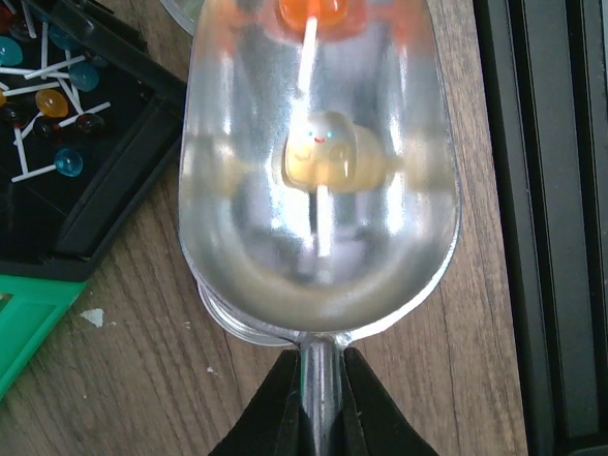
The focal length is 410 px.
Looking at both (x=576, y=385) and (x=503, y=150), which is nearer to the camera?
(x=503, y=150)

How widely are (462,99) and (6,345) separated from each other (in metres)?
0.282

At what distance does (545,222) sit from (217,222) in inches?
8.45

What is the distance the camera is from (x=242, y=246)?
9.2 cm

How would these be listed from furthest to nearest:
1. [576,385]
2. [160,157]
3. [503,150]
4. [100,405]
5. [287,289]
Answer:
[100,405], [576,385], [503,150], [160,157], [287,289]

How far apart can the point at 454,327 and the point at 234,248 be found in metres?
0.203

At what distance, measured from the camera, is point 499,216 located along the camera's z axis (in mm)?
234

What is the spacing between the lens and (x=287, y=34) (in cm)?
10.8

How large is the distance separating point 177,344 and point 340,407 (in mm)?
213

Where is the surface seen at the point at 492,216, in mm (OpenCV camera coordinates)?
(112, -7, 234)

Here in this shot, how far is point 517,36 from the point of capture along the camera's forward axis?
210mm

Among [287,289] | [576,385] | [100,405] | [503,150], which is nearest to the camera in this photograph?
[287,289]

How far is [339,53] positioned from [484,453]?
11.18 inches

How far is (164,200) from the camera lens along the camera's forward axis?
0.791ft

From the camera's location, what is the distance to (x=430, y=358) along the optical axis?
25.7 cm

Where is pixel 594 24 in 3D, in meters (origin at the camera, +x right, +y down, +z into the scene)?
(0.153, -0.108, 0.205)

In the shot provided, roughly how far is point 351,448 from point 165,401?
0.249 metres

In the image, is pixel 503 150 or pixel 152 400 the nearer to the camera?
pixel 503 150

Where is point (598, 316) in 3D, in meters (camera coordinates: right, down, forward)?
(0.184, 0.056, 0.244)

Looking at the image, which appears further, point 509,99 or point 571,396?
point 571,396

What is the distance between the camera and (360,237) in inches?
3.71

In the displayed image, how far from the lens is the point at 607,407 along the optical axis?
25.9 centimetres

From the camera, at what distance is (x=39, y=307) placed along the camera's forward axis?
21.6cm
